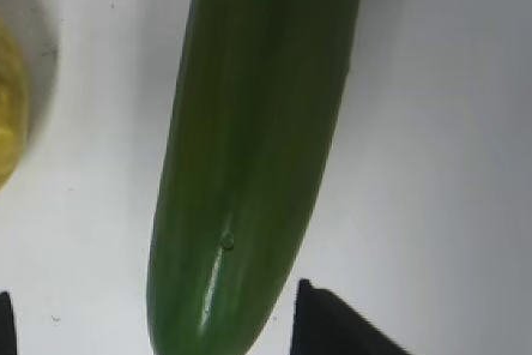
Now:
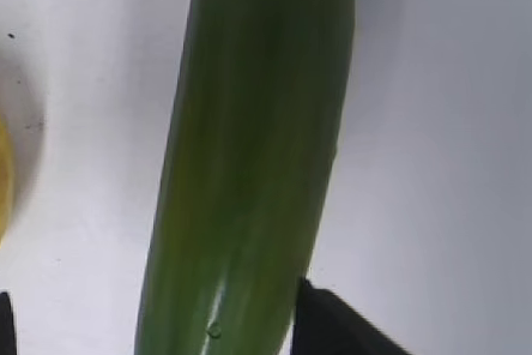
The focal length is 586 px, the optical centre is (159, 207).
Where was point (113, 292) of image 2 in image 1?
[126, 221]
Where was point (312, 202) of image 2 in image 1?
[324, 117]
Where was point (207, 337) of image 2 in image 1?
[220, 249]
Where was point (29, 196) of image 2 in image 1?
[43, 125]
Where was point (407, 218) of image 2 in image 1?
[419, 141]
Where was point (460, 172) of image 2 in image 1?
[473, 93]
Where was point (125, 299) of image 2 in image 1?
[138, 228]
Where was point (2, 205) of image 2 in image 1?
[19, 126]
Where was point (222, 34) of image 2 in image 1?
out of view
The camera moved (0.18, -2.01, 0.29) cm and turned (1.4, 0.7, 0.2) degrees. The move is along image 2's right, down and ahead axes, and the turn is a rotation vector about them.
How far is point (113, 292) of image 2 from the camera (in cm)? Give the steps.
Same point in image 1: (126, 221)
Lens distortion: small
Corrected for the turn = (126, 221) rotated by (-1.4, -0.7, -0.2) degrees = (119, 235)
Shift in y = 235 - 292 = -57 px
Pixels from centre = 235 - 207 = 28 px
Depth = (focal length * move down - pixels from centre * move ahead) / shift = (586 * (-2.01) - 28 * 0.29) / (-57) = (-1177.86 - 8.12) / (-57) = -1185.98 / (-57) = 20.8 cm
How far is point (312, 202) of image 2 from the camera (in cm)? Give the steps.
Same point in image 1: (324, 117)
Lens distortion: small
Corrected for the turn = (324, 117) rotated by (-1.4, -0.7, -0.2) degrees = (315, 131)
Shift in y = 131 - 202 = -71 px
Pixels from centre = 131 - 207 = -76 px
Depth = (focal length * move down - pixels from centre * move ahead) / shift = (586 * (-2.01) - (-76) * 0.29) / (-71) = (-1177.86 - (-22.04)) / (-71) = -1155.82 / (-71) = 16.3 cm
